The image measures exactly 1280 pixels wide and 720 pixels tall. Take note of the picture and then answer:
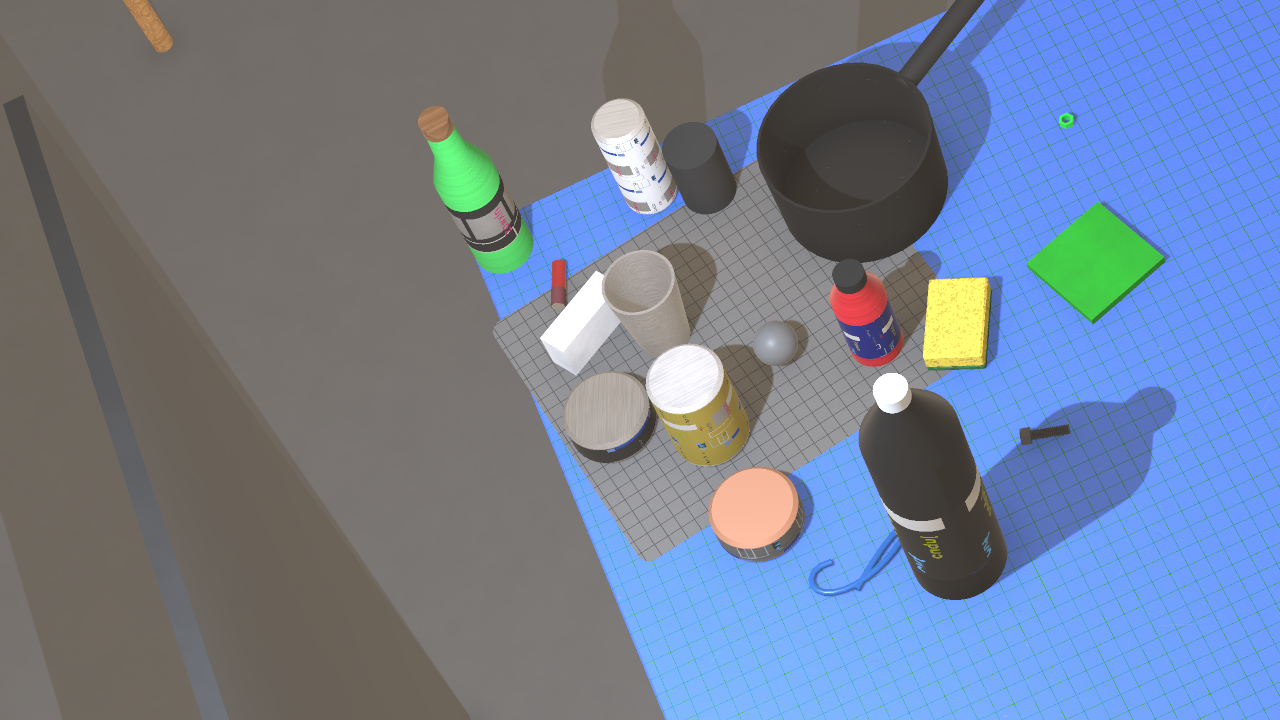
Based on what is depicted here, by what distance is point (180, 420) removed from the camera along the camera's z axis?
3.261 m

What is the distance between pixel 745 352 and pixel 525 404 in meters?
1.141

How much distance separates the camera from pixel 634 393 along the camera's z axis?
11.137 feet

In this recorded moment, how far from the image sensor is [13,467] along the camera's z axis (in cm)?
469.9

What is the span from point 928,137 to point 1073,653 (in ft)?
1.711

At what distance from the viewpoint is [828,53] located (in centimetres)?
469.0

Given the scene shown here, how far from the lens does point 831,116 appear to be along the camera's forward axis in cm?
350.9

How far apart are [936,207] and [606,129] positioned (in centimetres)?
32.4

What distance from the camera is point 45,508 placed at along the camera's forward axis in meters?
4.653

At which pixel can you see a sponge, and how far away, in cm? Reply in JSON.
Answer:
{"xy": [957, 324], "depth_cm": 335.1}

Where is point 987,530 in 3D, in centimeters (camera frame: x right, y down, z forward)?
(30.6, 15.0, 317.3)

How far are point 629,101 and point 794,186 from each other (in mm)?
188

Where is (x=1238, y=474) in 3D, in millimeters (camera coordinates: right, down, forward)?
(537, 103, 3226)

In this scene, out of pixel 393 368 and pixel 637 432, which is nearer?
pixel 637 432

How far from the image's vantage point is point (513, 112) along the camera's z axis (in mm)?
4777

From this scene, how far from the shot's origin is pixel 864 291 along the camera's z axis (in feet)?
10.811

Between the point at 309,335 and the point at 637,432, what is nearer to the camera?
the point at 637,432

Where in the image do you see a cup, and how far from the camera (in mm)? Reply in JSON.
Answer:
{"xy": [647, 300], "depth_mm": 3448}

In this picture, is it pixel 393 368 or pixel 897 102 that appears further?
pixel 393 368
